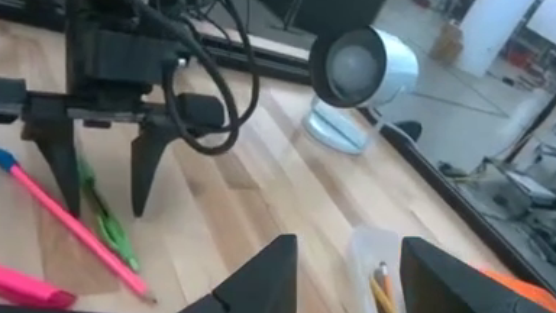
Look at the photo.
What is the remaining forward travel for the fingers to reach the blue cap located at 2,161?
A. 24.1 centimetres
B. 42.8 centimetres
A.
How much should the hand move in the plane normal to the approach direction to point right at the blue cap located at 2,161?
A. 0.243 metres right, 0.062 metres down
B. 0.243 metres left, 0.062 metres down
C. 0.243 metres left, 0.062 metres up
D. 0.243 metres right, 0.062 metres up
B.
